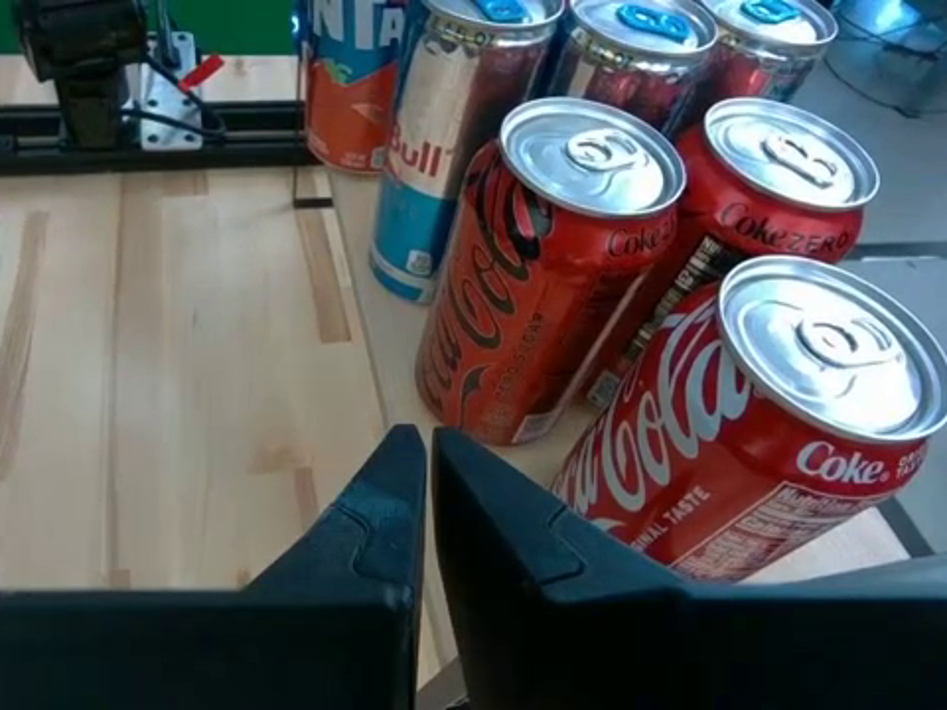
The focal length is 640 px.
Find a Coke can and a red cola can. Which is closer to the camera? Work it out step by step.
Coke can: pixel (780, 411), depth ≈ 13.8 cm
Red cola can: pixel (565, 223), depth ≈ 17.1 cm
Comparison: 13.8 < 17.1
Answer: Coke can
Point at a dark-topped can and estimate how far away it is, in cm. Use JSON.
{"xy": [634, 50], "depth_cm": 20.4}
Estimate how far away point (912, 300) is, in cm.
185.5
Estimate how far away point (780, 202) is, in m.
0.184
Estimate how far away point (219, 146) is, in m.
0.560
